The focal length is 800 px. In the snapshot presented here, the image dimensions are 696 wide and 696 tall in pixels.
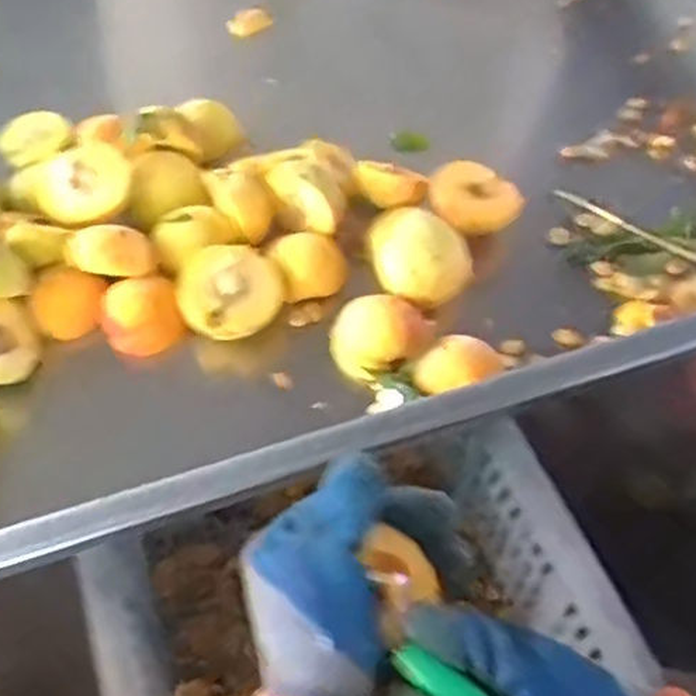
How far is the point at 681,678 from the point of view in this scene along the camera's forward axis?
2.121 feet

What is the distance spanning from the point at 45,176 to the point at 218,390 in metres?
0.198

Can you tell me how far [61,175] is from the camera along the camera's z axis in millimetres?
566

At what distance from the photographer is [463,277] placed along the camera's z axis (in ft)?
1.849

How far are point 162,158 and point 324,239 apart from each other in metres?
0.134

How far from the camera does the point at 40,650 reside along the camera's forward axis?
2.457 feet

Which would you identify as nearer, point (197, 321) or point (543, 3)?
point (197, 321)

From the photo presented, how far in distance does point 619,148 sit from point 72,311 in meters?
0.429

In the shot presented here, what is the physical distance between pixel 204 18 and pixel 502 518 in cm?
63.4

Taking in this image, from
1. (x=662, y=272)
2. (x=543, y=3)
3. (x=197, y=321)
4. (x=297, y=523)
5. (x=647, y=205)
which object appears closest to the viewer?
(x=297, y=523)

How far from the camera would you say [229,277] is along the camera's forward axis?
20.58 inches

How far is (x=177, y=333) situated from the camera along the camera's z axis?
0.546m

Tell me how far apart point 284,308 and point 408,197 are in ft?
0.387

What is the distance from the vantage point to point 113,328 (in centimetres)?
53.2

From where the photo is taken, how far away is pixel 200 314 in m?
0.521

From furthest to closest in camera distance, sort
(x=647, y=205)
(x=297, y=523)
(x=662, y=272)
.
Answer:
(x=647, y=205) > (x=662, y=272) > (x=297, y=523)

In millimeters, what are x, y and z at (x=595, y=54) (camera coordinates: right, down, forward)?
(233, -277, 775)

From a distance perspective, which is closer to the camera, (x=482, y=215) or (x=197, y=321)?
(x=197, y=321)

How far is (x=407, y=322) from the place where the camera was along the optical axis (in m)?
0.524

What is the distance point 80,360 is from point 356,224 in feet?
0.740

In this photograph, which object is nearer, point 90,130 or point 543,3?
point 90,130

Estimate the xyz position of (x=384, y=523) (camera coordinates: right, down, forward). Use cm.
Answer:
(1.7, 8.2, 37.5)

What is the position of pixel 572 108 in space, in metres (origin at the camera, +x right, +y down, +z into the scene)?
(0.232, -0.247, 0.848)
